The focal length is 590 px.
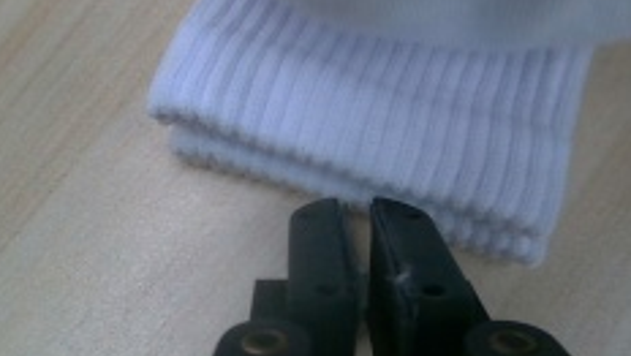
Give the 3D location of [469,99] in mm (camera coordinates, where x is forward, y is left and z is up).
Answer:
(110, -28, 14)

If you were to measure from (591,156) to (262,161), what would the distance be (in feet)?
0.214

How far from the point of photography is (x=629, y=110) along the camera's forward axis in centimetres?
12.1

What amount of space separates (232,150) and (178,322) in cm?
3.4

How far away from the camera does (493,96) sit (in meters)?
0.111

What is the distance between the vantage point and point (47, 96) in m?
0.119

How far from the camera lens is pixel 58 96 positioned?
0.119 m

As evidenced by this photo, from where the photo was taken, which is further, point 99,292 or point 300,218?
point 99,292

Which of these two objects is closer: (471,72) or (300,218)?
(300,218)

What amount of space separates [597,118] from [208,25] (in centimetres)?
7.8

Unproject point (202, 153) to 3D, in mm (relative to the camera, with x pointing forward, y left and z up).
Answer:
(112, 21, 5)

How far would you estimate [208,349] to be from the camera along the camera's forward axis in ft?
0.357

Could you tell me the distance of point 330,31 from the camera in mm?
110

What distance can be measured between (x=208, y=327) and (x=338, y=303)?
5.3 cm

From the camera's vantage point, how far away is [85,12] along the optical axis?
123mm

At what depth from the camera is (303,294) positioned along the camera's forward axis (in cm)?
6.6

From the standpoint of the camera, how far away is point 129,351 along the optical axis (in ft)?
0.354

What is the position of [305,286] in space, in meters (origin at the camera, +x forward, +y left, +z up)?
(0.068, 0.001, -0.013)

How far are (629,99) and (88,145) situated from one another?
4.29 inches

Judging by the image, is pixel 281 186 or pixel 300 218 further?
pixel 281 186

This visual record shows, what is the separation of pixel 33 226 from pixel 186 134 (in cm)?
3.5
